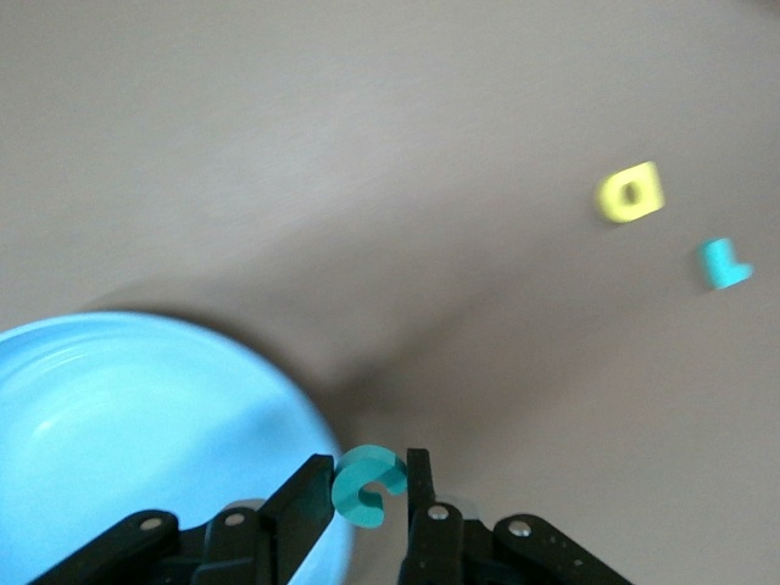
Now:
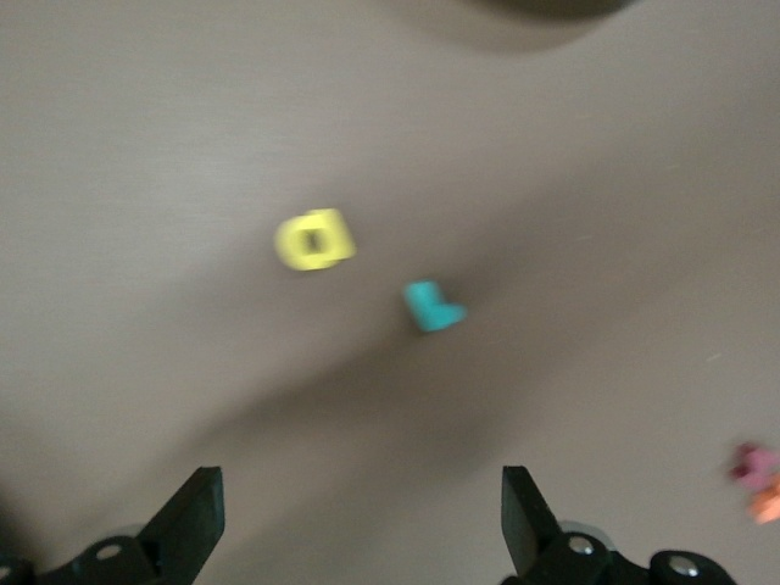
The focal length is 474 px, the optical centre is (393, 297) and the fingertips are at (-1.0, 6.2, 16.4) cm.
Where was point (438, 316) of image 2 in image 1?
[727, 275]
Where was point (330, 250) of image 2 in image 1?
[643, 201]
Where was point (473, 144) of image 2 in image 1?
out of view
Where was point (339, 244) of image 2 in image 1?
[651, 196]
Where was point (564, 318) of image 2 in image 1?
out of view
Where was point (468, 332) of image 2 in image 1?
[752, 289]
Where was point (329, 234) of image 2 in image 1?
[643, 186]
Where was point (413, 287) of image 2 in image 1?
[710, 245]
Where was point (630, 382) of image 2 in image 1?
out of view
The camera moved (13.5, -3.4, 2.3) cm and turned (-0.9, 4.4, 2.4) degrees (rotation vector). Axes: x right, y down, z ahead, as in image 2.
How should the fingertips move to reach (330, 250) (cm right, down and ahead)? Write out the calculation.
In image 1: (643, 201)
Lens distortion: small
Corrected for the turn = (643, 201) rotated by (0.9, -4.4, -2.4) degrees = (595, 188)
Disparity in x = 595 - 330 = 265 px
Pixels from centre = 595 - 393 = 202 px
Depth = (focal length * move right - pixels from centre * move ahead) / disparity = (474 * 13.5 - 202 * 2.3) / 265 = (6399 - 464.6) / 265 = 5934.4 / 265 = 22.4 cm
Right of the camera = (x - centre x) * depth / focal length = (330 - 393) * 22.4 / 474 = -3.0 cm
Down from the camera = (y - centre y) * depth / focal length = (250 - 297) * 22.4 / 474 = -2.2 cm
From the fingertips = (right, down, depth) - fingertips = (-3.0, -2.2, 22.4) - (-1.0, 6.2, 16.4) = (-2.0, -8.4, 6.0) cm
Would the fingertips close on that exact spot? no
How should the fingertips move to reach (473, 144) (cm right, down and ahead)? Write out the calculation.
In image 1: out of view, so can't triangulate
Depth by eye ~ 23.0 cm
Right of the camera = (x - centre x) * depth / focal length = (473 - 393) * 23.0 / 474 = 3.9 cm
Down from the camera = (y - centre y) * depth / focal length = (144 - 297) * 23.0 / 474 = -7.4 cm
From the fingertips = (right, down, depth) - fingertips = (3.9, -7.4, 23.0) - (-1.0, 6.2, 16.4) = (4.9, -13.6, 6.6) cm
Would the fingertips close on that exact spot? no
